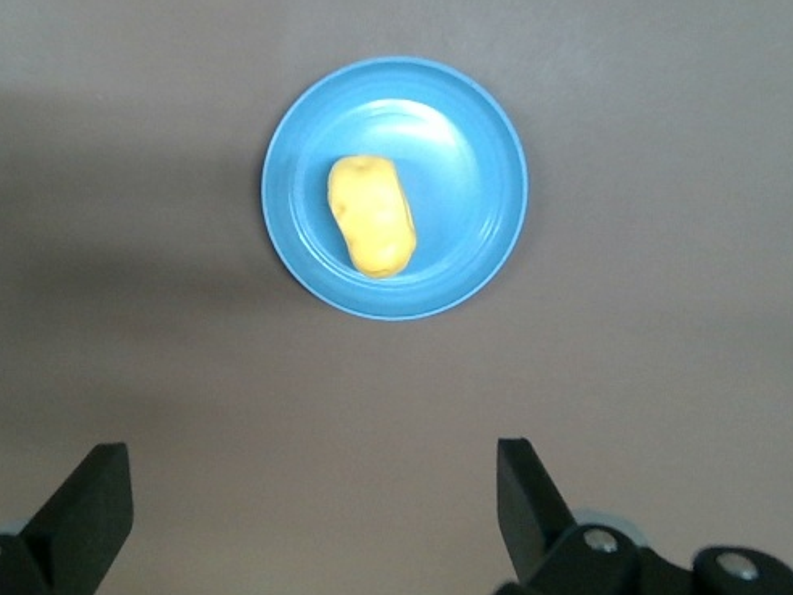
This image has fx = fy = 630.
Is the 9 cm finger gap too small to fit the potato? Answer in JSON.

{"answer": false}

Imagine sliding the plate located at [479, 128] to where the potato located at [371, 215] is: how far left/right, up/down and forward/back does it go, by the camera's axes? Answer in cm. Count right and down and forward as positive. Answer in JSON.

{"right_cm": -7.9, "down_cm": 6.4, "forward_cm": -1.8}

